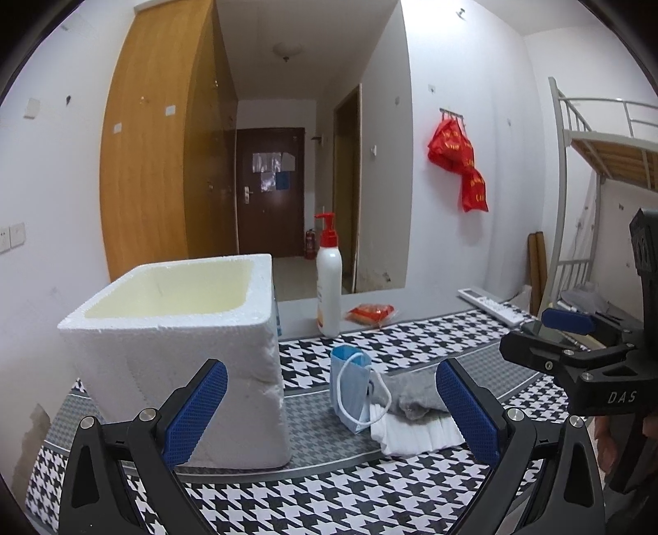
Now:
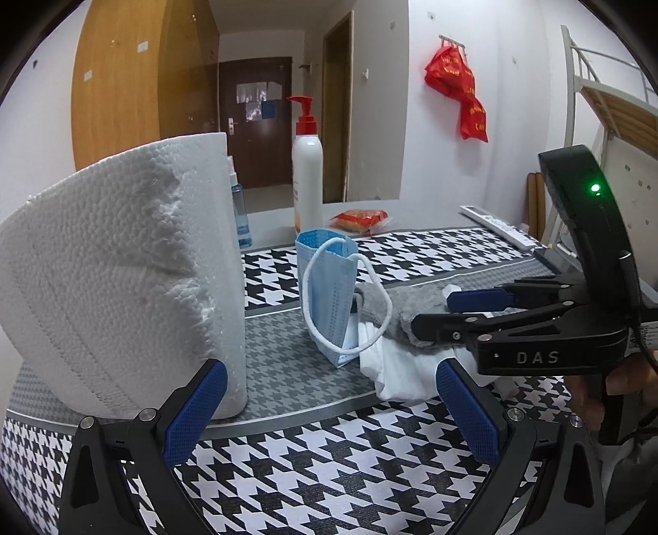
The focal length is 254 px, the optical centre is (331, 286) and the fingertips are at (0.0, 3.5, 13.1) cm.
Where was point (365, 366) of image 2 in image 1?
[374, 434]
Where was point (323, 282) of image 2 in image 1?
[348, 381]
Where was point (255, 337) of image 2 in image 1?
[293, 412]
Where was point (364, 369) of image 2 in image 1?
[373, 436]
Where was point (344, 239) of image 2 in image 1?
[362, 352]
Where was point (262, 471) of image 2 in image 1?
[303, 500]
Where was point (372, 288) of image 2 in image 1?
[379, 380]
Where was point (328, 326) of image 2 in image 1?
[350, 407]
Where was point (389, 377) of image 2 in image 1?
[390, 440]
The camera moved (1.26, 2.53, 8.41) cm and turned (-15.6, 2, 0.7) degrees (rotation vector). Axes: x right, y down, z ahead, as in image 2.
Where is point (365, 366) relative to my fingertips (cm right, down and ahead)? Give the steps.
Match in image 1: (374, 434)
Lens distortion: too large to triangulate
Depth ≈ 13.8 cm
Right of the camera ≈ 2.0 cm
Down from the camera ≈ 4.6 cm
Offset = (right, down, depth) − fingertips = (2.0, 4.6, 13.8) − (0.0, 3.5, 13.1) = (2.0, 1.1, 0.7) cm
Would the fingertips close on that exact spot? maybe
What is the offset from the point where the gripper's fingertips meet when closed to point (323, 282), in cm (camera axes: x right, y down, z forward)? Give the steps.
Match in image 1: (348, 381)
Lens distortion: too large to triangulate
Depth ≈ 15.1 cm
Right of the camera = (x − centre x) × depth / focal length = (323 − 331) × 15.1 / 254 = -0.5 cm
Down from the camera = (y − centre y) × depth / focal length = (282 − 286) × 15.1 / 254 = -0.2 cm
Offset = (right, down, depth) − fingertips = (-0.5, -0.2, 15.1) − (0.0, 3.5, 13.1) = (-0.5, -3.7, 2.0) cm
Would the fingertips close on that exact spot? no
